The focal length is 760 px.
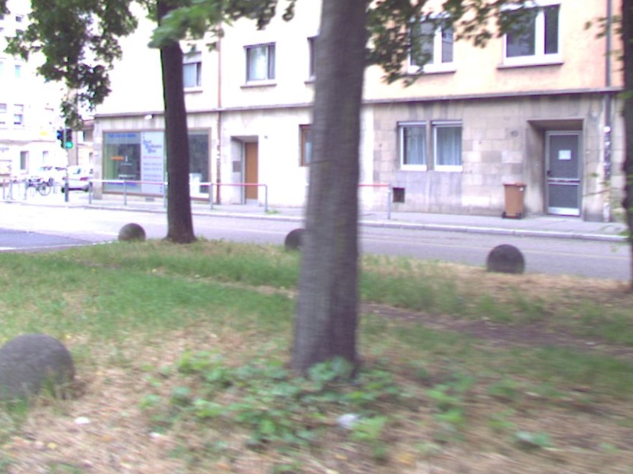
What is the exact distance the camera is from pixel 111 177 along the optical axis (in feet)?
109

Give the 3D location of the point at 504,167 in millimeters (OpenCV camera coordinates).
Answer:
(4893, -1778, 19794)

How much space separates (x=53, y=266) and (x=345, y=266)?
362 cm

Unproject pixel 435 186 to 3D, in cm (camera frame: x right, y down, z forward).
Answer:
(333, -138, 2127)

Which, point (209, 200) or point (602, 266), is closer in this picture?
point (602, 266)

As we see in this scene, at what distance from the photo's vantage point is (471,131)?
2033cm

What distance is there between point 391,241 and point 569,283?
7200 millimetres

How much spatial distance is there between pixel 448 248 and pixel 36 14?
27.0ft

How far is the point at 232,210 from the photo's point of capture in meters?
24.7

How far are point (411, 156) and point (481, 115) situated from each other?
2993mm

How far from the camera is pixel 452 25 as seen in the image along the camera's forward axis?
7974mm

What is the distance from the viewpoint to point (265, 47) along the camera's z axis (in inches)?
1012

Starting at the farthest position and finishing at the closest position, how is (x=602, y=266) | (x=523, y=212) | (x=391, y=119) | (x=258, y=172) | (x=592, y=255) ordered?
1. (x=258, y=172)
2. (x=391, y=119)
3. (x=523, y=212)
4. (x=592, y=255)
5. (x=602, y=266)

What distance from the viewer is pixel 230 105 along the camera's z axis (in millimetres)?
26815

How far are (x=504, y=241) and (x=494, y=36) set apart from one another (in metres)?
6.99

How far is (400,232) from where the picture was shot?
1765 cm

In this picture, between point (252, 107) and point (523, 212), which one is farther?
point (252, 107)

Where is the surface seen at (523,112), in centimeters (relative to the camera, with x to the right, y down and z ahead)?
(529, -312, 1928)

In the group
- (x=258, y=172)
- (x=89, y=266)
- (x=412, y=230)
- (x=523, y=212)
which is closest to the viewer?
(x=89, y=266)

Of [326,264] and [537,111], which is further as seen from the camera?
[537,111]

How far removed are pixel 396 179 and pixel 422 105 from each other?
2.27 metres

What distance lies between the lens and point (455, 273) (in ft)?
29.2

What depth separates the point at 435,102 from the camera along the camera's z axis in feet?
68.7
